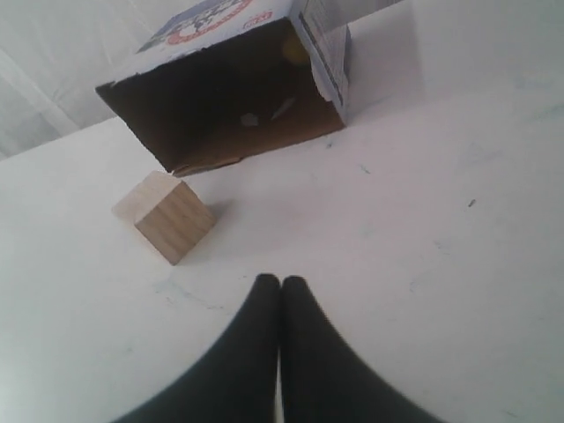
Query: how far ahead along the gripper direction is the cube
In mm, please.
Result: 263 mm
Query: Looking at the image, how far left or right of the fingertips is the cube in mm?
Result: 101 mm to the left
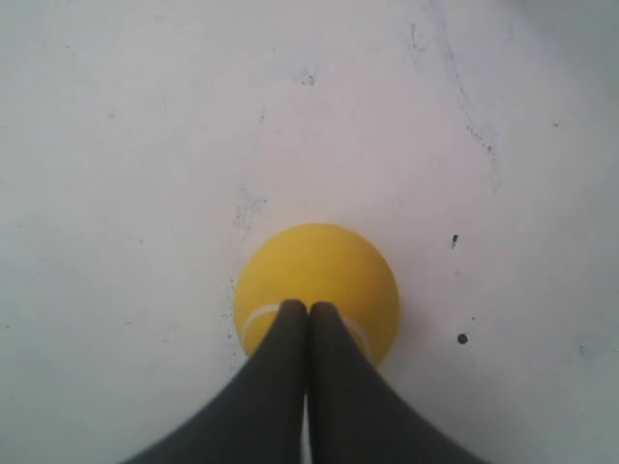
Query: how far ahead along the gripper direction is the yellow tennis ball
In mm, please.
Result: 35 mm
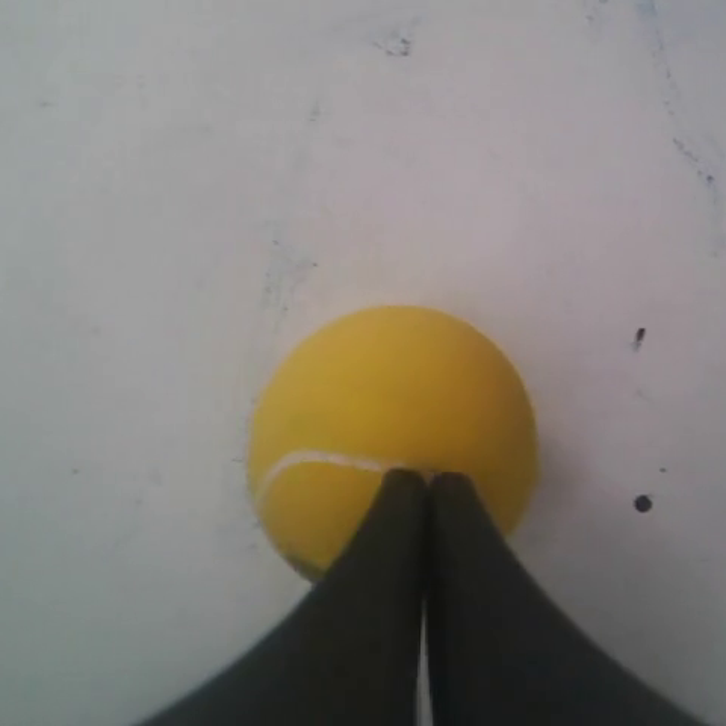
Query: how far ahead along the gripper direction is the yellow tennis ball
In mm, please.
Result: 19 mm
